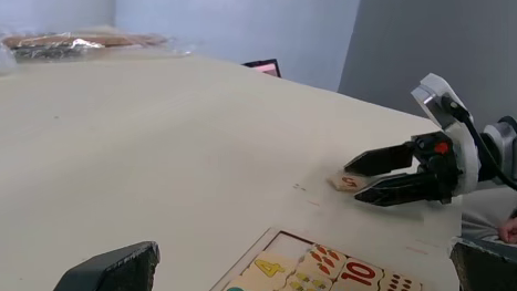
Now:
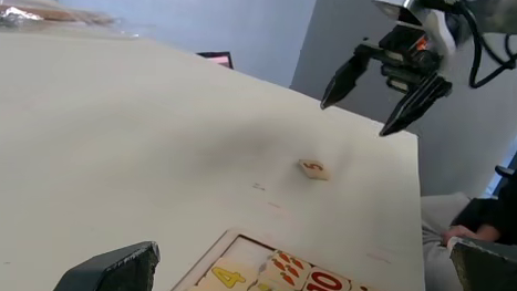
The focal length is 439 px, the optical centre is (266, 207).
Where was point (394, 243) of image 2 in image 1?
[431, 235]
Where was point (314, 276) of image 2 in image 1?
[349, 266]
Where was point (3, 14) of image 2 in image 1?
[71, 46]
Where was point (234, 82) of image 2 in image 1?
[279, 90]
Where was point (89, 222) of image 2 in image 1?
[149, 224]
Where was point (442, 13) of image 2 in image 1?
moved
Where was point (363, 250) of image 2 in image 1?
[399, 242]
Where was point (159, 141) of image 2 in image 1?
[209, 150]
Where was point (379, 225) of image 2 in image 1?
[416, 218]
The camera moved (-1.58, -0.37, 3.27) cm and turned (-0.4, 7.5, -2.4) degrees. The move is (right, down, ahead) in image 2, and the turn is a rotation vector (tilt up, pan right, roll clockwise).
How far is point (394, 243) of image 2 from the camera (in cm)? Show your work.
In image 1: (431, 235)
Lens distortion: small
Corrected for the turn = (431, 235) rotated by (0.4, -7.5, 2.4) degrees = (367, 236)
Shift in x = 367 - 394 = -27 px
Pixels from centre = 367 - 266 = 101 px
Depth = (focal length * move right - pixels from centre * move ahead) / shift = (439 * (-1.58) - 101 * 3.27) / (-27) = (-693.62 - 330.27) / (-27) = -1023.89 / (-27) = 37.9 cm
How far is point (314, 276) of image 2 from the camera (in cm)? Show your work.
In image 1: (349, 266)
Lens distortion: small
Corrected for the turn = (349, 266) rotated by (0.4, -7.5, 2.4) degrees = (288, 264)
Shift in x = 288 - 314 = -26 px
Pixels from centre = 288 - 266 = 22 px
Depth = (focal length * move right - pixels from centre * move ahead) / shift = (439 * (-1.58) - 22 * 3.27) / (-26) = (-693.62 - 71.94) / (-26) = -765.56 / (-26) = 29.4 cm
